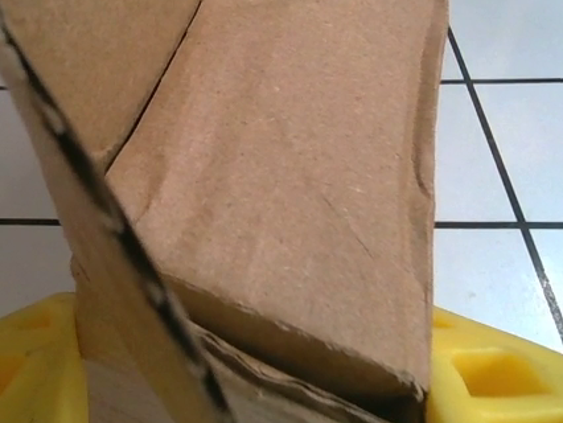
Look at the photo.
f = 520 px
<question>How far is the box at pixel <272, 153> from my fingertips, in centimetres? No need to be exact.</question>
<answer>4</answer>
